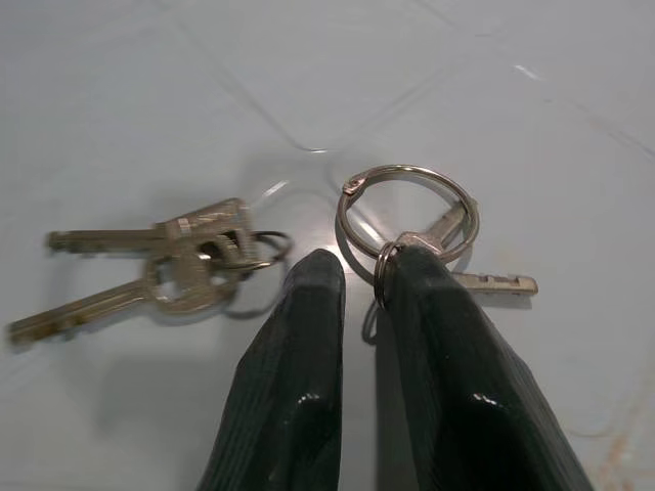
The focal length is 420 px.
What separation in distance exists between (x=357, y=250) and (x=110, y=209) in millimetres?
73

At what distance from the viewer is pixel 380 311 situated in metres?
0.121

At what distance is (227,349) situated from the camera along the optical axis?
0.340ft

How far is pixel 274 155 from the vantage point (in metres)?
0.136

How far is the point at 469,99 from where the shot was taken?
15.8 cm

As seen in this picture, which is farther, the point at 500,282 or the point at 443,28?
the point at 443,28

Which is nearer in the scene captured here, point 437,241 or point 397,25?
point 437,241

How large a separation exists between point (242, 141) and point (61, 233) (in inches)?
2.35

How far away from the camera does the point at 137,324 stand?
0.105m

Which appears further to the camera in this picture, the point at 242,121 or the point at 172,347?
the point at 242,121

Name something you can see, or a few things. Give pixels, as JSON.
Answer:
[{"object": "large split ring", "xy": [409, 207]}]

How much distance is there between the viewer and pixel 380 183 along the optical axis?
0.436 ft

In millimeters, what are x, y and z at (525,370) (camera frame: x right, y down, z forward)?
(30, 20, 64)

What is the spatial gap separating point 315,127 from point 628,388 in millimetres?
117

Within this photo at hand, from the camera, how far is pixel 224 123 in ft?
0.470

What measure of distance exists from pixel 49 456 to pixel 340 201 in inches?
3.69

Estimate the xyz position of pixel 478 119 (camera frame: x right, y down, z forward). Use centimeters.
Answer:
(5.5, -4.5, 15.2)

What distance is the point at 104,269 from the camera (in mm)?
110
